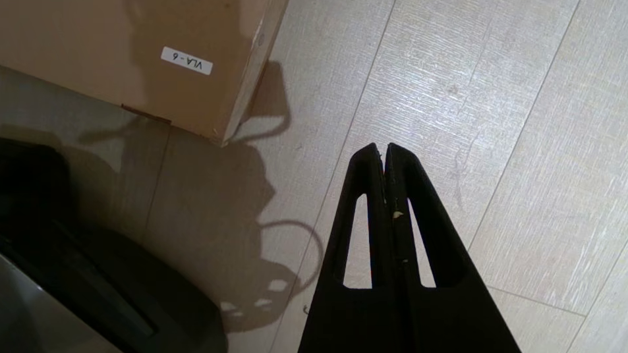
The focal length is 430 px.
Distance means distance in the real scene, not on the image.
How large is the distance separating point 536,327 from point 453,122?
31.2 centimetres

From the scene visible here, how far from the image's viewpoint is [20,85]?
19.74 inches

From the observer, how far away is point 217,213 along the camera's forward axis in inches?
20.94

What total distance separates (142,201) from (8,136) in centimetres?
16.6

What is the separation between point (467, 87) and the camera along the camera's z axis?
0.470 m

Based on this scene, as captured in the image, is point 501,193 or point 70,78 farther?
point 501,193

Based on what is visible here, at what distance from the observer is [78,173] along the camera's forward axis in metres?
0.526

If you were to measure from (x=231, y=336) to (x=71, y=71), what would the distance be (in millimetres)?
388

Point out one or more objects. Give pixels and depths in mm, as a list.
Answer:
- label (187,60): 339 mm

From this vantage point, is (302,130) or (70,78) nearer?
(70,78)

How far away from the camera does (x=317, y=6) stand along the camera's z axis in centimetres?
45.8

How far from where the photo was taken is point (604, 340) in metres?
0.555

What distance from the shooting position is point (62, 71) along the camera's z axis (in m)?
0.344

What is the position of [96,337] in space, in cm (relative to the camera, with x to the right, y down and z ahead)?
(-15.4, 11.4, 31.4)

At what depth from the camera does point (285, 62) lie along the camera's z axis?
47.7 cm

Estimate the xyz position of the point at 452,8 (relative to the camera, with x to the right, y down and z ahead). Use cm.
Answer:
(15.0, -18.3, 44.8)

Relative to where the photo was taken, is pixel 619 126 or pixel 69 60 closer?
pixel 69 60
